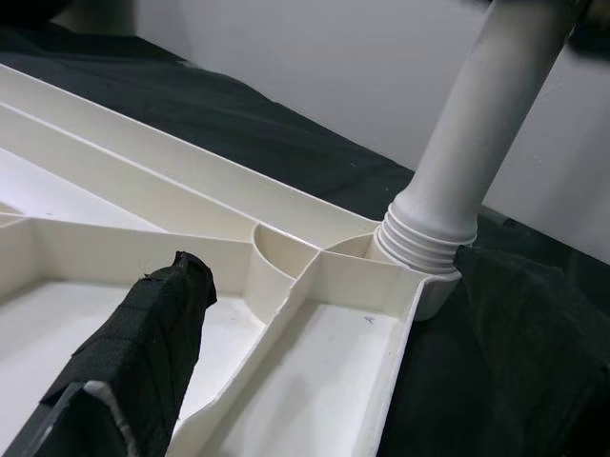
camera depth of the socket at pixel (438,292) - 23.1 cm
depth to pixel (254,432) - 15.3 cm
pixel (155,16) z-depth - 82.3 cm
